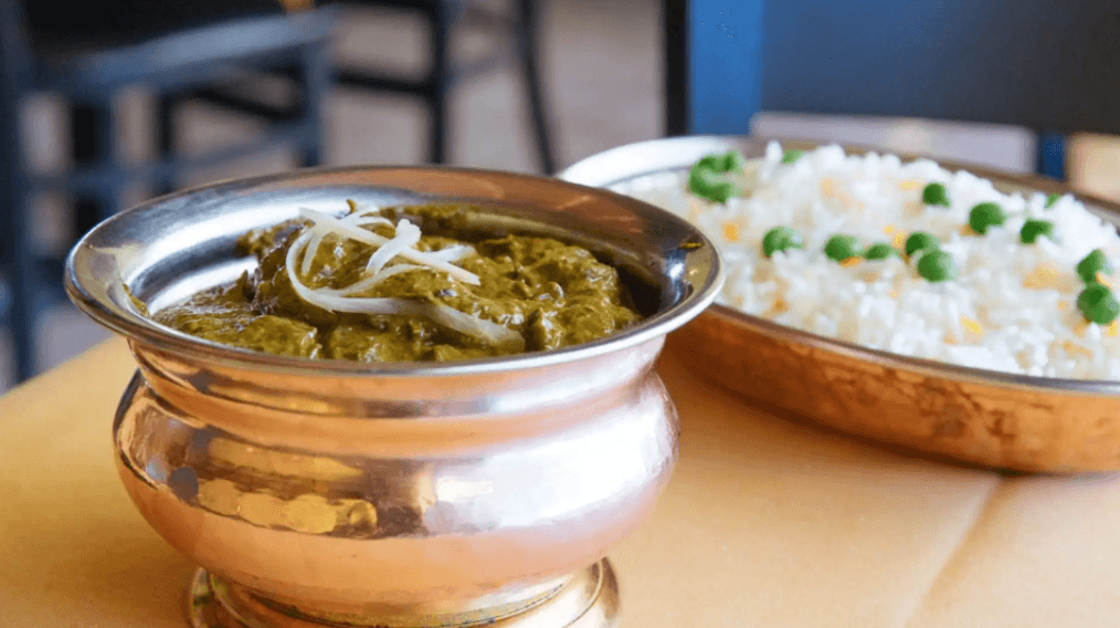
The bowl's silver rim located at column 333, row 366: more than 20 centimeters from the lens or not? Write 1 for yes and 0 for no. 1
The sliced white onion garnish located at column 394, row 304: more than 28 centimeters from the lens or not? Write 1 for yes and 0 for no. 1
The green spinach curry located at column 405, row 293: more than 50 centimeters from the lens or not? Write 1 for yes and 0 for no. 0
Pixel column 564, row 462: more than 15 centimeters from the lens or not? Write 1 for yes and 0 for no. 1
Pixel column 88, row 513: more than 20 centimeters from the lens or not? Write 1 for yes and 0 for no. 1
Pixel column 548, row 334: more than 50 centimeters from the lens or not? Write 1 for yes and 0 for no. 0
